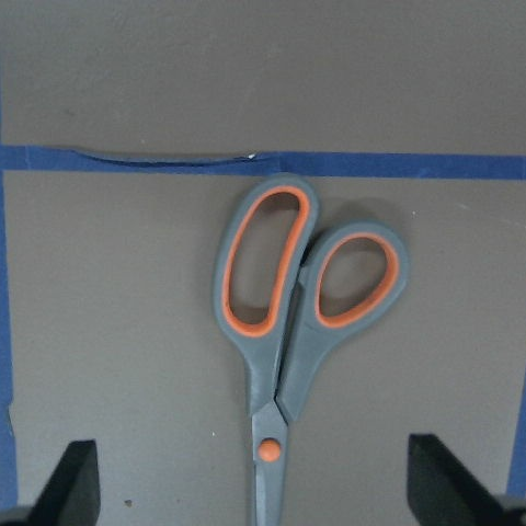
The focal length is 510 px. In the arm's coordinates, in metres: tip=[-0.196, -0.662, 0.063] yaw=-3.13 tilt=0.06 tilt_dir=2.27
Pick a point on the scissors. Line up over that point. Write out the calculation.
Scissors: at (283, 362)
Spot straight below the gripper: (234, 373)
Offset right in the image: about 0.020 m
Offset up in the image: about 0.007 m
Image right, in the arm's axes = (cos(yaw), sin(yaw)) = (cos(-3.13), sin(-3.13)) = (-1.000, -0.012)
Image up, in the arm's axes = (-sin(yaw), cos(yaw)) = (0.012, -1.000)
Move = offset right * image right + offset up * image up = 0.020 * (-1.000, -0.012) + 0.007 * (0.012, -1.000) = (-0.020, -0.007) m
Goal = tip + move = (-0.196, -0.662) + (-0.020, -0.007) = (-0.216, -0.669) m
Length of the move = sqrt((-0.020)^2 + (-0.007)^2) = 0.021 m
Lined up to begin with (within 0.02 m)? 0.021 >= 0.02, so no
